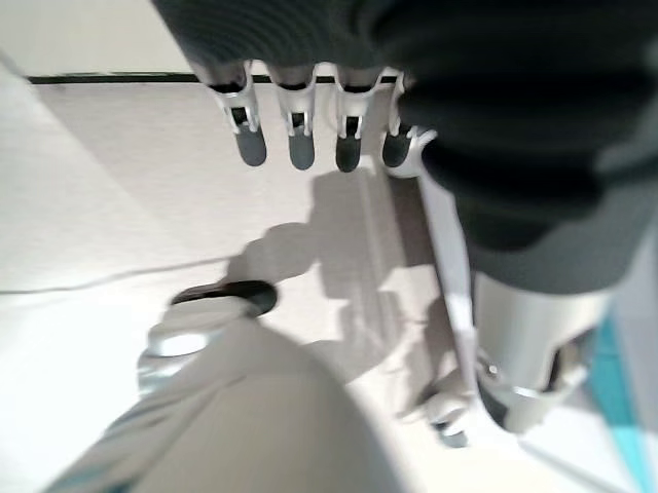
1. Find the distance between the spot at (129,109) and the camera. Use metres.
0.623 m
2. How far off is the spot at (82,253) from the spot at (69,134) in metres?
0.224 m
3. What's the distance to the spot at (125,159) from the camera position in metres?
0.610 m
